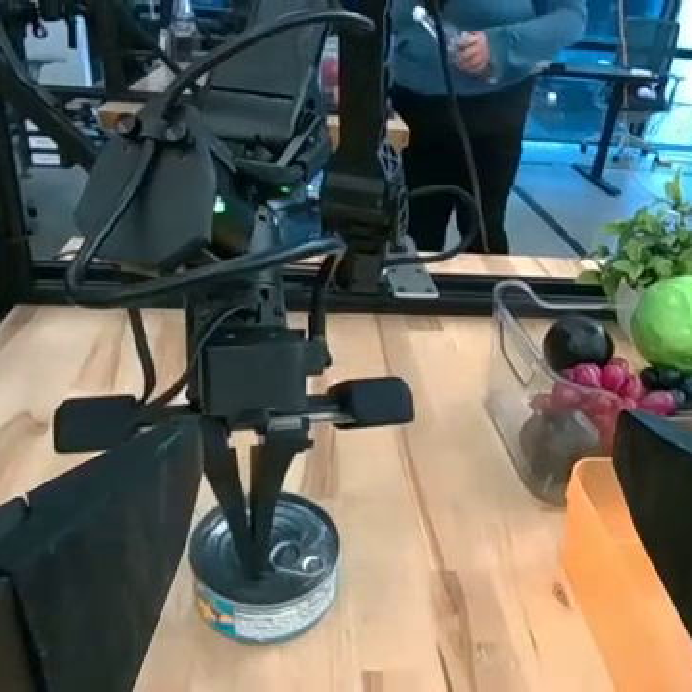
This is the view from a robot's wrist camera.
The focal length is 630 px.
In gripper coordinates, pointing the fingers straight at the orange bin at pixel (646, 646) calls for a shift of 12 cm right and 19 cm down.
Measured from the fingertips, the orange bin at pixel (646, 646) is 26 cm away.
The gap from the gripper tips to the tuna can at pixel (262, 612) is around 26 cm.
